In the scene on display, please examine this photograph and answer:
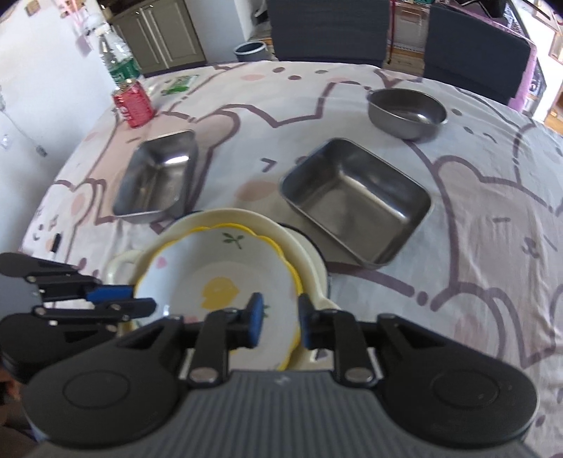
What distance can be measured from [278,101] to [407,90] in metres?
0.213

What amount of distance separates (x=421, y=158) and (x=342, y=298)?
22.5 centimetres

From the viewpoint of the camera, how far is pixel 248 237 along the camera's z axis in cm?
21.0

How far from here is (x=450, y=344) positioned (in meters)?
0.062

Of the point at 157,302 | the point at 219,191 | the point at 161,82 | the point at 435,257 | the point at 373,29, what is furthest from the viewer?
the point at 373,29

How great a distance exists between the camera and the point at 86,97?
76.3cm

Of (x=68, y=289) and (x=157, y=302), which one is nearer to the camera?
(x=68, y=289)

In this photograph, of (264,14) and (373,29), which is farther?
(264,14)

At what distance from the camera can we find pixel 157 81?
538 millimetres

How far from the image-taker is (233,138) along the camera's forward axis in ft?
1.230

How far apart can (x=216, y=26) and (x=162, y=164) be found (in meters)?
2.076

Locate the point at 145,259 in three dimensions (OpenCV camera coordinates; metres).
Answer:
(-0.130, 0.019, 0.229)

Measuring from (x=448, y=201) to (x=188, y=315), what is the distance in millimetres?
323

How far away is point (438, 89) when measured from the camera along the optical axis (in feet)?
1.229

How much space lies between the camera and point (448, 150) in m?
0.311

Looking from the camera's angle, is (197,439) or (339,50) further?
(339,50)

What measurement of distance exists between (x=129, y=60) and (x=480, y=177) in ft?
2.285

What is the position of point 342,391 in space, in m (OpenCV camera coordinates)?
(0.014, 0.035, 0.052)

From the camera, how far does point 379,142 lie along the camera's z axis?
331mm

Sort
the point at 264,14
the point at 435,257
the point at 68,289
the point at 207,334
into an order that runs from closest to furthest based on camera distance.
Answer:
the point at 207,334 → the point at 68,289 → the point at 435,257 → the point at 264,14

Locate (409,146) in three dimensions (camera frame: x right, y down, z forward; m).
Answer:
(0.181, -0.132, 0.323)

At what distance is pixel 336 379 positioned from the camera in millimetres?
56

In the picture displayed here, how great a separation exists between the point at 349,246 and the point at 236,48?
2.115 metres
